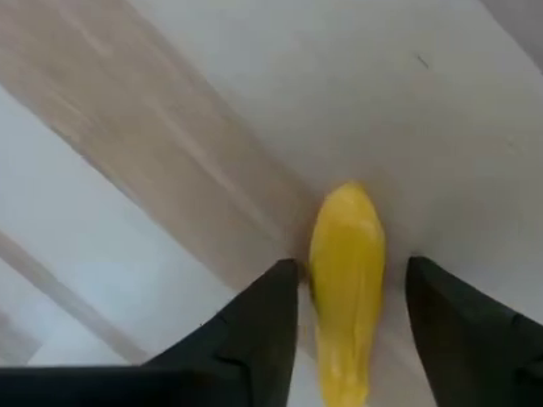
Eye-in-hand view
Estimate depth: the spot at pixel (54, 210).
Roughly 4.1 inches from the viewpoint.
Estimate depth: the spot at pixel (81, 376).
Roughly 1.5 inches from the viewpoint.
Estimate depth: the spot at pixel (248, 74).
Roughly 3.3 inches from the viewpoint.
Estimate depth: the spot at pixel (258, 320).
Roughly 2.8 inches from the viewpoint.
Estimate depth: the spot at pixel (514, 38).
Roughly 2.9 inches from the viewpoint.
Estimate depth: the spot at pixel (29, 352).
Roughly 4.9 inches from the viewpoint.
